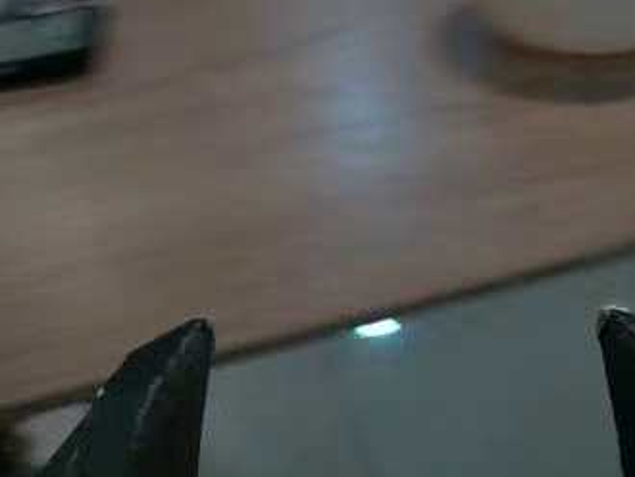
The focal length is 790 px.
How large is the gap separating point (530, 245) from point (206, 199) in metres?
0.15

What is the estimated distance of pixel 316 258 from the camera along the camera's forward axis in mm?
323

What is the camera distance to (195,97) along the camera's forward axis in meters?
0.45

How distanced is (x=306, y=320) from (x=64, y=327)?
95 millimetres

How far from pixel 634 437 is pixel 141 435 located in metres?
0.06

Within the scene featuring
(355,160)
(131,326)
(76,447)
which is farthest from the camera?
(355,160)

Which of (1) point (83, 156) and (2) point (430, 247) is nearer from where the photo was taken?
(2) point (430, 247)

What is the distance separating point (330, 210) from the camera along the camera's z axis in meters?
0.35

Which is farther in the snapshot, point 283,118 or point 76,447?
point 283,118

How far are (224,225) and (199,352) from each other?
0.812 ft

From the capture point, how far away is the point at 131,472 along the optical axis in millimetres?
76

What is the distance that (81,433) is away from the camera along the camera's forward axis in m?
0.08

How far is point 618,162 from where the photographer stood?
0.35m

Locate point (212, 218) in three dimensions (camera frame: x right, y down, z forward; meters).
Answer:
(-0.045, -0.009, 0.354)

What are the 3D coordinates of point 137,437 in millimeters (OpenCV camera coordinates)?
(-18, 20, 81)

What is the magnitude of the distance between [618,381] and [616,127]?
298 mm

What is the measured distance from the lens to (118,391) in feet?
0.29

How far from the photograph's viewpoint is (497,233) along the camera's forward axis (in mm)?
322

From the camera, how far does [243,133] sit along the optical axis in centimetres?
40.9

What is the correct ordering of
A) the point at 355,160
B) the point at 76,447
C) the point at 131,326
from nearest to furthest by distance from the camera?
the point at 76,447 → the point at 131,326 → the point at 355,160

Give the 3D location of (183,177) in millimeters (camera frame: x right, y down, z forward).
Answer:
(-63, -29, 383)

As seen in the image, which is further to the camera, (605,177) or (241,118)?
(241,118)

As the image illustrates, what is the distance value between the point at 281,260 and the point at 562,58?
0.21 m
